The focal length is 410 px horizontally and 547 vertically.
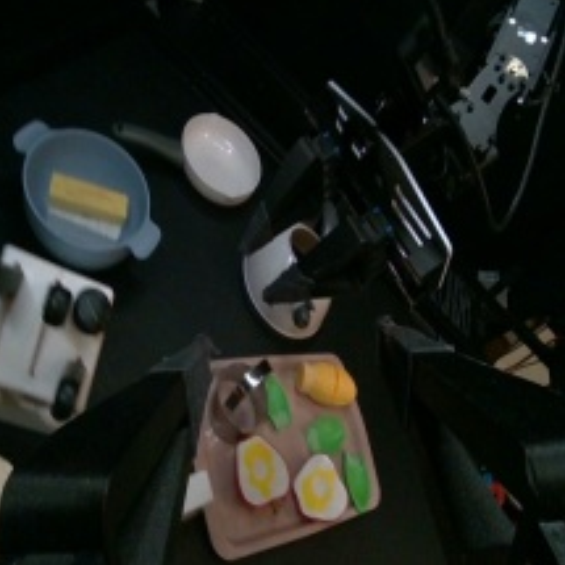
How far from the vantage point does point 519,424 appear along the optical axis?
0.079 meters

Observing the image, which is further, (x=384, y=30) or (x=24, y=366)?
(x=384, y=30)

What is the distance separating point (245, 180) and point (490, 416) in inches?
20.81

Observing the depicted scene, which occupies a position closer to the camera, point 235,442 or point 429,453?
point 429,453

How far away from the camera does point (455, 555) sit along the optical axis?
102 millimetres

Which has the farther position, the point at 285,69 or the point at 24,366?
the point at 285,69

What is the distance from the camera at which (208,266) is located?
1.663ft

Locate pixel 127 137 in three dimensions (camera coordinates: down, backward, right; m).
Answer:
(-0.131, -0.489, -0.188)

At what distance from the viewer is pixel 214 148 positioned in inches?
23.22

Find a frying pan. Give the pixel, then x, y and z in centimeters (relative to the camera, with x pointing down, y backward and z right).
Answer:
(222, 156), at (-13.8, -59.3, -8.8)

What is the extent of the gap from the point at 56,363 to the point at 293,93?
588 millimetres

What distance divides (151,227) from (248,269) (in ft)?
0.442

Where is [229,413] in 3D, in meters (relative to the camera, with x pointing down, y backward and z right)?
(0.096, -0.398, -0.051)

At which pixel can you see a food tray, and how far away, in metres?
(282, 445), 0.448 metres

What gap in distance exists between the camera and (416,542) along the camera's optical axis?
1.601ft

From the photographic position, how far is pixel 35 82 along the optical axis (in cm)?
49.0

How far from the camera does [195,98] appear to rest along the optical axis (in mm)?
640

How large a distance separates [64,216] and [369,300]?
0.433 meters

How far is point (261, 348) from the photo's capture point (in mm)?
496
